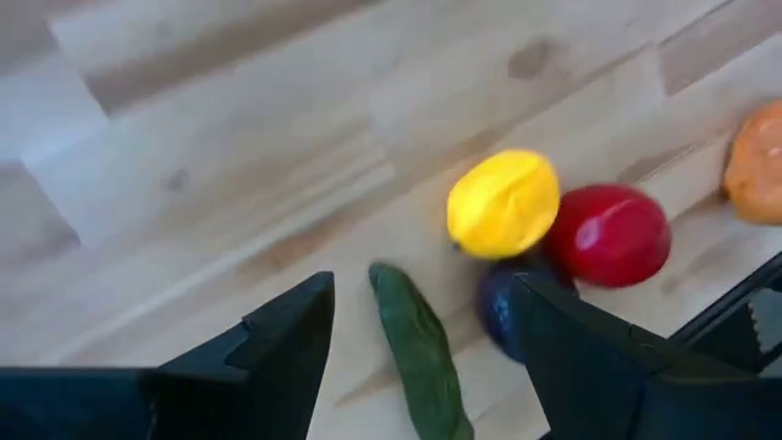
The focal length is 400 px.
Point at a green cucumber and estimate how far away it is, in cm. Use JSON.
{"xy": [419, 355], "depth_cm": 22.2}
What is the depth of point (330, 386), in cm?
23.5
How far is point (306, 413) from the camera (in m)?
0.084
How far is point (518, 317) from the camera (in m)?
0.100
